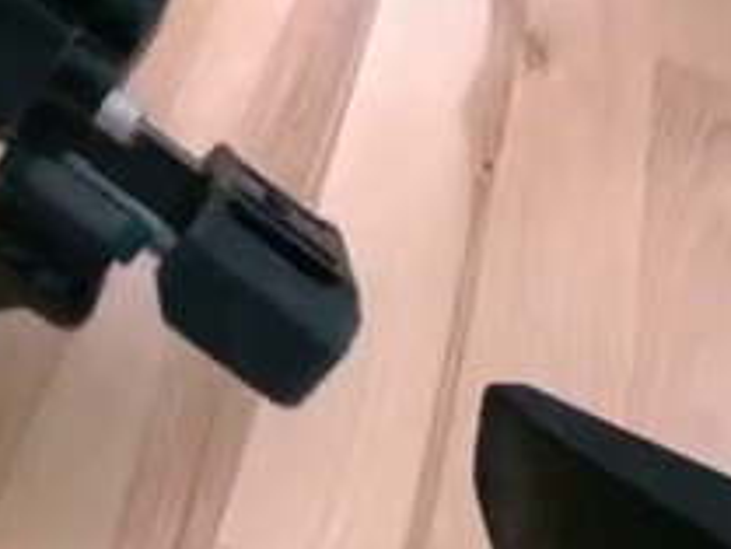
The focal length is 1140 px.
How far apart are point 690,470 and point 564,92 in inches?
11.67

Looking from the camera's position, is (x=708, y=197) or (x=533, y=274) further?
(x=708, y=197)

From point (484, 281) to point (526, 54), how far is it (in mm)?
96

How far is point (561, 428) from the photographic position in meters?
0.100

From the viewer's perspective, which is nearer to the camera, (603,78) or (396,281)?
(396,281)

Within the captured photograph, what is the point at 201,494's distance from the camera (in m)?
0.252

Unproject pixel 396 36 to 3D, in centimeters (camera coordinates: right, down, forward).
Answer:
(0.8, -7.4, 36.2)

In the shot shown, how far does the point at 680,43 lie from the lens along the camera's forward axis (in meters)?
0.419

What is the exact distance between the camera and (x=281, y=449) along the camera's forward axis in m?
0.266

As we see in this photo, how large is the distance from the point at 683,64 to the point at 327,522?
0.738 feet

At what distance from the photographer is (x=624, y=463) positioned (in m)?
0.093

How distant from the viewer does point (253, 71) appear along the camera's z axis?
32.8cm

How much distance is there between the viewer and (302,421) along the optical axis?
0.273 m

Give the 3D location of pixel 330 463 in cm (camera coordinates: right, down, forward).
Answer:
(-0.9, 4.4, 27.0)

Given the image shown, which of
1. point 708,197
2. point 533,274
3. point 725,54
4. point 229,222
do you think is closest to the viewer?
point 229,222

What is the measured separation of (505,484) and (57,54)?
0.200 feet

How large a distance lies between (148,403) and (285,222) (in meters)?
0.089

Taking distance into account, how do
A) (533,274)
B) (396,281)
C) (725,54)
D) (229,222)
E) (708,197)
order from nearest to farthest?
1. (229,222)
2. (396,281)
3. (533,274)
4. (708,197)
5. (725,54)

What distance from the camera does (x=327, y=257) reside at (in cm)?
18.8

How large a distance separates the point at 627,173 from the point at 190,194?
0.212m

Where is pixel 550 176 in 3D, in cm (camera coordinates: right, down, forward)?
(5.1, -2.9, 35.5)

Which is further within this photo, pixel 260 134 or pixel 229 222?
pixel 260 134

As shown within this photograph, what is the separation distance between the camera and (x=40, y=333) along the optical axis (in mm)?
254
